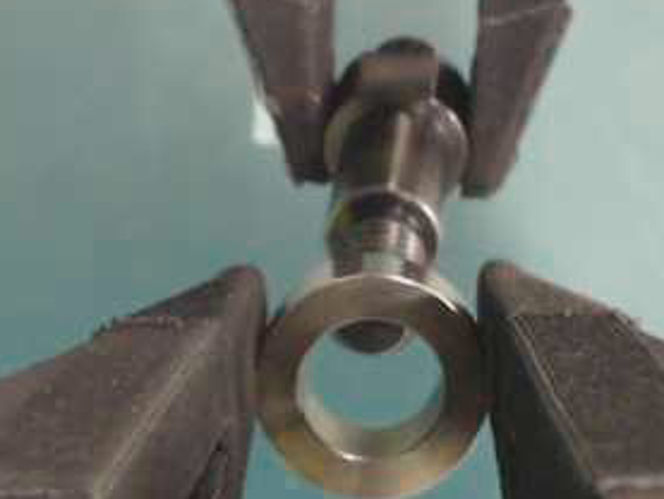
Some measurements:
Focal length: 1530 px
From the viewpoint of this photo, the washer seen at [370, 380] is 9.6in away.
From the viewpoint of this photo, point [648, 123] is 10.4in away.
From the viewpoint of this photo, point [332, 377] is 9.6in away.
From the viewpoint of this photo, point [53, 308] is 9.5in away.
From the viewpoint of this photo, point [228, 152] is 10.1in away.
